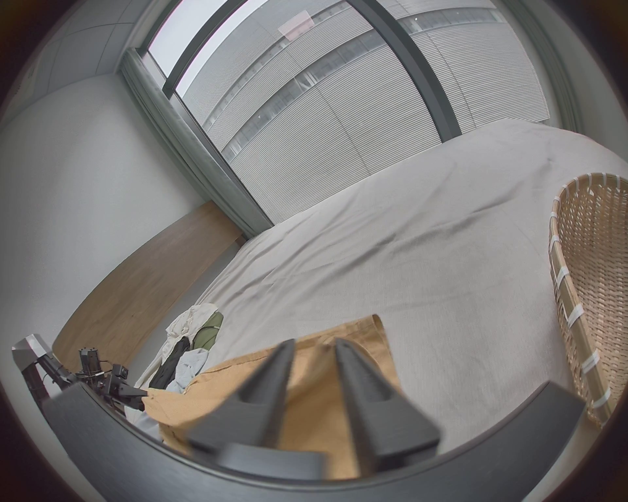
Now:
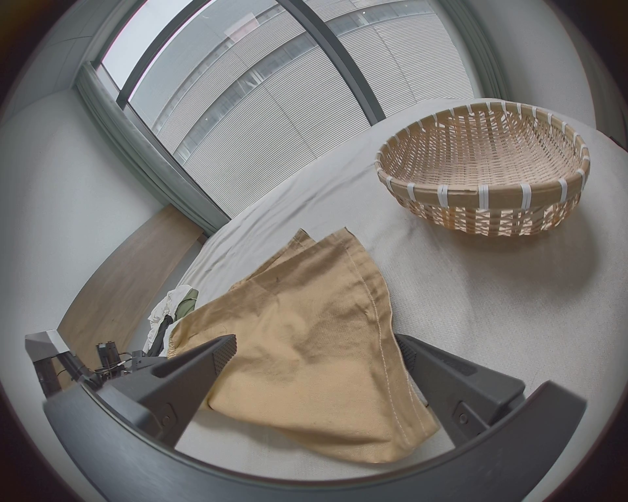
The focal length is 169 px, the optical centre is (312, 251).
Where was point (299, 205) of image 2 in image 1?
[366, 245]
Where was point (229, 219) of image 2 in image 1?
[271, 224]
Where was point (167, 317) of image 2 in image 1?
[185, 339]
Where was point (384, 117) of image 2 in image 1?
[459, 133]
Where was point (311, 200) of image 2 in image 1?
[386, 245]
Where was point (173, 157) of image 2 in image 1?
[220, 153]
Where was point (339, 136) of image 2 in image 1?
[404, 149]
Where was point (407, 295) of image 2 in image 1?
out of view
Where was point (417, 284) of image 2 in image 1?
out of view
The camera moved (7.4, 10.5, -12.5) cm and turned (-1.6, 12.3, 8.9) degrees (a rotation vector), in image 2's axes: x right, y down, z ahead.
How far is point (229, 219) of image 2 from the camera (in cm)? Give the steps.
Match in image 1: (271, 224)
Lens distortion: too large to triangulate
Depth by eye: about 137.1 cm
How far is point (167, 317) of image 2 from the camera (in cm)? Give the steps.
Match in image 1: (185, 339)
Lens distortion: too large to triangulate
Depth by eye: about 47.2 cm
